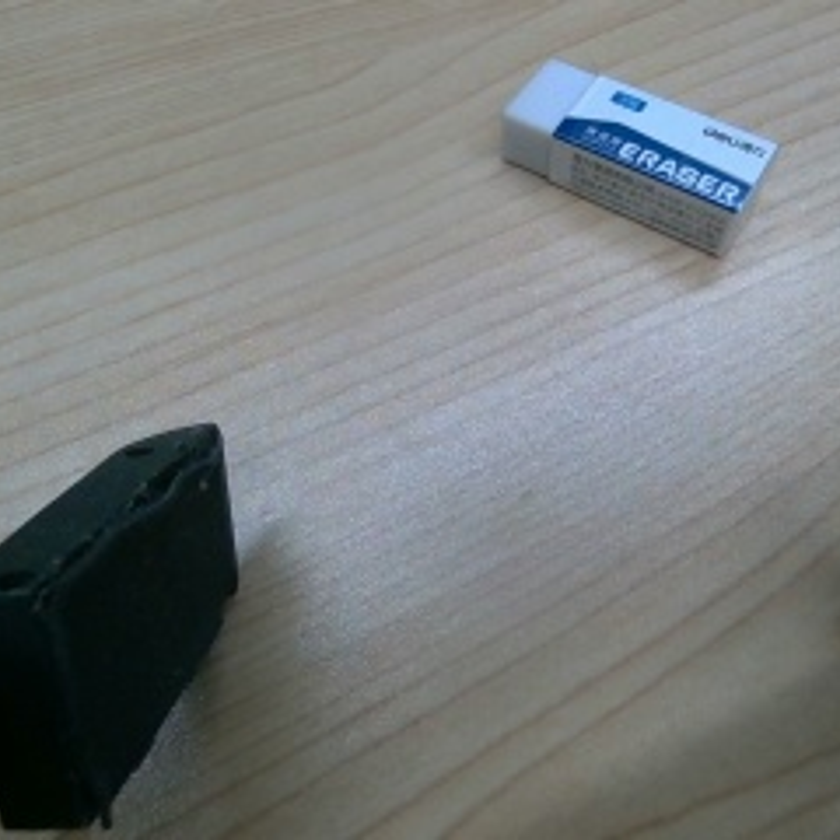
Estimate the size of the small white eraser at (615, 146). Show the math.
Physical size ≈ 4.4 cm
Endpoints: (508, 103), (755, 202)
Size in the image = √((755 − 508)² + (202 − 103)²) = 266 px
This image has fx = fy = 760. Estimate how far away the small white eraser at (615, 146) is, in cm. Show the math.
Depth = focal length × physical size ÷ size in the image = 760 × 4.4 ÷ 266 = 12.6 cm
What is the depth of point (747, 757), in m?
0.091
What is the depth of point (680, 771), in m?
0.090
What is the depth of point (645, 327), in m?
0.120
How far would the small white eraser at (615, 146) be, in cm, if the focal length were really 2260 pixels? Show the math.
Depth = focal length × physical size ÷ size in the image = 2260 × 4.4 ÷ 266 = 37.4 cm
